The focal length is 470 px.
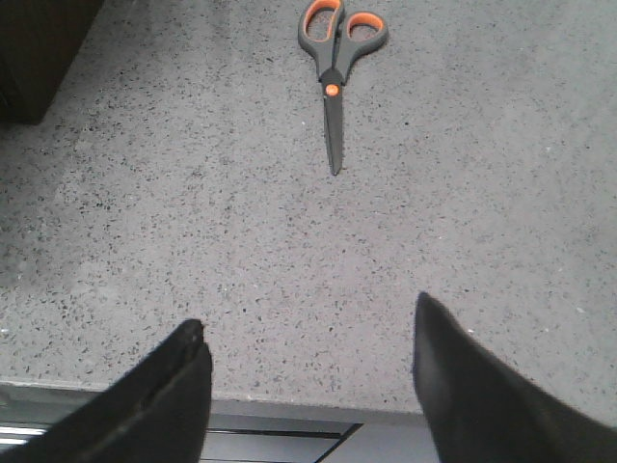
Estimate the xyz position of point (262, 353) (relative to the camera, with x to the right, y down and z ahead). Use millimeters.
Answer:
(-24, 74, 264)

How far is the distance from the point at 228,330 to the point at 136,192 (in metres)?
0.112

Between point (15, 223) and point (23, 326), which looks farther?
point (15, 223)

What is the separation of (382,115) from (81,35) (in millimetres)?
244

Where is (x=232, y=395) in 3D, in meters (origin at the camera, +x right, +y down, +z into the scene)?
(-0.038, 0.092, 0.250)

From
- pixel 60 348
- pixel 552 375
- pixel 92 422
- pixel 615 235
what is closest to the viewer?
pixel 92 422

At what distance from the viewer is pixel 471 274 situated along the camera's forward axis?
0.308m

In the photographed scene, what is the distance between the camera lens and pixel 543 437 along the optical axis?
0.212 feet

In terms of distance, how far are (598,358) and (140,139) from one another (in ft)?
1.069

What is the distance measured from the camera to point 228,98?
36.6 cm

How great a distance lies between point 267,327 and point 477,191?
0.605 ft

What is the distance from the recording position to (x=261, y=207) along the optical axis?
316 millimetres

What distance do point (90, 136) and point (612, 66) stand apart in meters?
0.464

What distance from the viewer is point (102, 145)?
1.072ft

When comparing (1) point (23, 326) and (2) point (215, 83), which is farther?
(2) point (215, 83)

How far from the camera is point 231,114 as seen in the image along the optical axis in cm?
35.9

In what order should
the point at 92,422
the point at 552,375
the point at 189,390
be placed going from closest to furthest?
the point at 92,422 < the point at 189,390 < the point at 552,375

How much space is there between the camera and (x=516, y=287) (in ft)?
1.006

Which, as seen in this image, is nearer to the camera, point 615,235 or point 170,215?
point 170,215

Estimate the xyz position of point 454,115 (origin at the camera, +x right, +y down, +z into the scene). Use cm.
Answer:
(12.1, -8.5, 38.8)

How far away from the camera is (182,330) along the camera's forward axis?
0.104m

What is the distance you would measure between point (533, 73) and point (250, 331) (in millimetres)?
346

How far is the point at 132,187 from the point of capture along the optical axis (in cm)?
31.1
